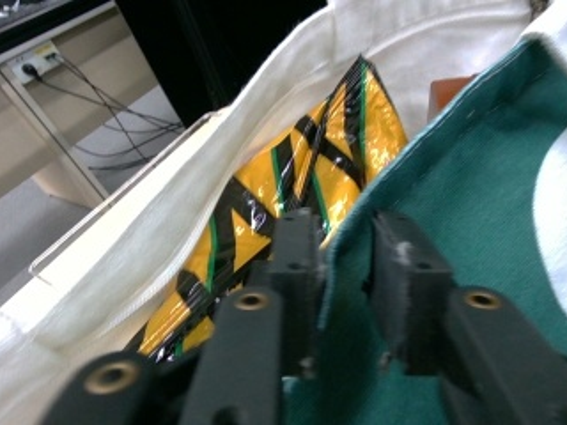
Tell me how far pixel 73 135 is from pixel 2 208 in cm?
82.5

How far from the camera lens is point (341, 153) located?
178mm

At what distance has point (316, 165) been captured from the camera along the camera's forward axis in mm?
176

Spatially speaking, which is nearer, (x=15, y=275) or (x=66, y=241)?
(x=66, y=241)

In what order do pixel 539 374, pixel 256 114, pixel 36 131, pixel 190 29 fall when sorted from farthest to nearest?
pixel 36 131 > pixel 190 29 > pixel 256 114 > pixel 539 374

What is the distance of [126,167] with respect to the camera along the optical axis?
1968 mm

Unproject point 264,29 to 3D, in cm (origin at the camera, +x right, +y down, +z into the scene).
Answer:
(-5.9, -60.9, 128.4)

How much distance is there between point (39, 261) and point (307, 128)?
306mm

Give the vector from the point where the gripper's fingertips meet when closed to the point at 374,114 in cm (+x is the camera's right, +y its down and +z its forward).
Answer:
(2.6, -5.5, 7.1)

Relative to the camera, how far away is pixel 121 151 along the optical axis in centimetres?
209.2

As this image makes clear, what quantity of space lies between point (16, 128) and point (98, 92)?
31.0 centimetres

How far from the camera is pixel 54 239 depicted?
1702 millimetres

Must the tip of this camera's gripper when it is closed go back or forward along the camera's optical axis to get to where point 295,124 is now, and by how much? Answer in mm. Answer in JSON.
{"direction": "forward", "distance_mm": 69}

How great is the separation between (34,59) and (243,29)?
28.16 inches

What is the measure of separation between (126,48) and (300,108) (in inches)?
66.54

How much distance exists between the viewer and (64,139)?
59.57 inches

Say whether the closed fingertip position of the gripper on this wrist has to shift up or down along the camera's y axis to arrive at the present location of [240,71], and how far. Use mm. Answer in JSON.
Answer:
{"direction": "up", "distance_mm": 536}

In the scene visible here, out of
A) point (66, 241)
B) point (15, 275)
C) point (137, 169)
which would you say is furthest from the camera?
point (137, 169)

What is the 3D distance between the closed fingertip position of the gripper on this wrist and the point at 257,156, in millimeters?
79

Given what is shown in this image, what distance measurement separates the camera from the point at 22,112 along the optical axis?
1.39m

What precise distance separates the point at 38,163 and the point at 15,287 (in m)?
0.49

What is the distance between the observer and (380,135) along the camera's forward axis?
0.18 metres

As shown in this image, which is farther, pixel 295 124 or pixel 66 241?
pixel 66 241

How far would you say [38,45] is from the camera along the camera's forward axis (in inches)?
53.47

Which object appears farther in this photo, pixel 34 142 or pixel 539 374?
pixel 34 142

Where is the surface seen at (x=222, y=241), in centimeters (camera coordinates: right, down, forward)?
(-2.6, 1.2, 16.8)

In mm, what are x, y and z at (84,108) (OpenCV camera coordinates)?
(-767, -401, 1543)
